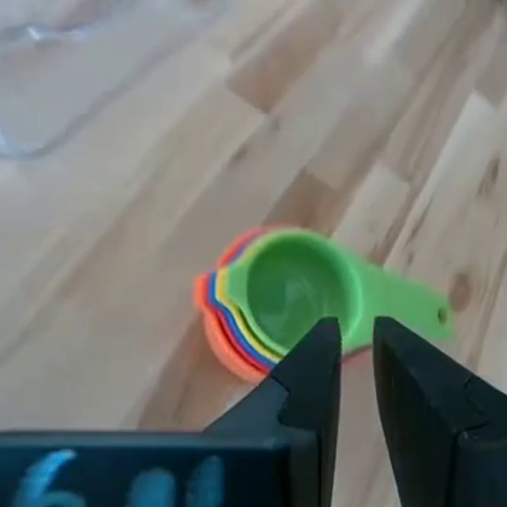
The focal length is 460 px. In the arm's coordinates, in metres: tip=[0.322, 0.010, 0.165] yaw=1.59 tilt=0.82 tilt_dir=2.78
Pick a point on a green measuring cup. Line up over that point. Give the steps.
Green measuring cup: at (301, 281)
Where the gripper would land: (224, 406)
Gap right in the picture ~ 0.027 m
Gap up in the picture ~ 0.061 m
Picture right, in the arm's axes = (cos(yaw), sin(yaw)) = (cos(1.59), sin(1.59)) = (-0.019, 1.000)
Picture up, in the arm's axes = (-sin(yaw), cos(yaw)) = (-1.000, -0.019)
Move = gap right * picture right + gap up * picture up = 0.027 * (-0.019, 1.000) + 0.061 * (-1.000, -0.019) = (-0.062, 0.026) m
Goal = tip + move = (0.322, 0.010) + (-0.062, 0.026) = (0.260, 0.036) m
Length of the move = sqrt((-0.062)**2 + 0.026**2) = 0.067 m
Lined up to begin with (within 0.02 m)? 0.067 >= 0.02, so no
